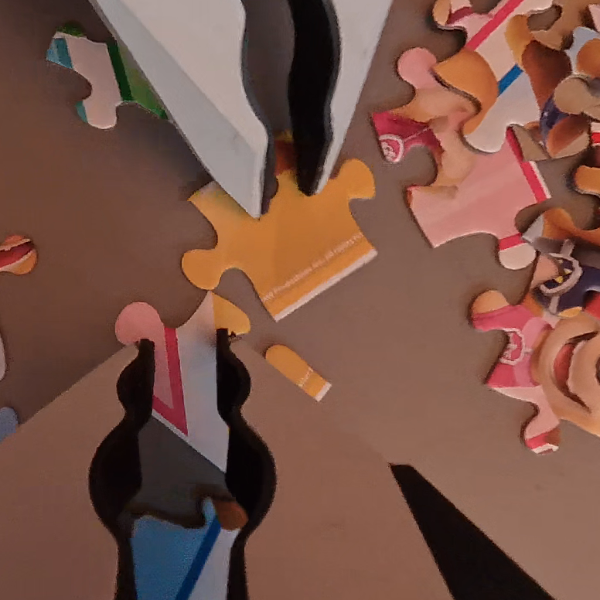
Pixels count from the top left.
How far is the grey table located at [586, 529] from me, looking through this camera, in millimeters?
160

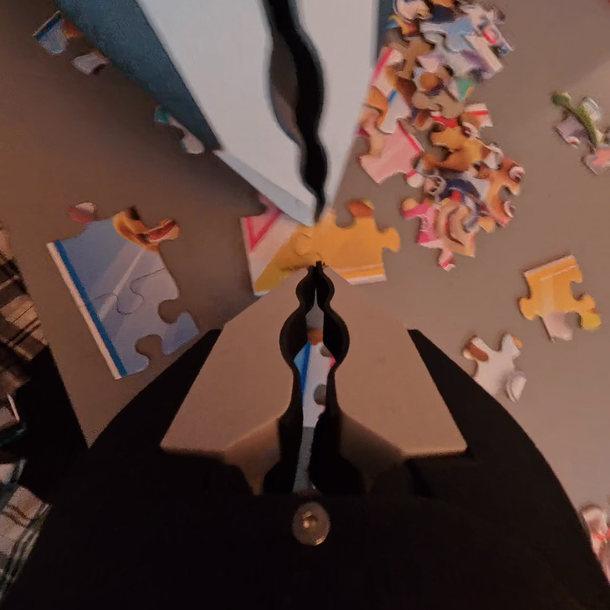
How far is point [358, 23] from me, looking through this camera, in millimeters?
91

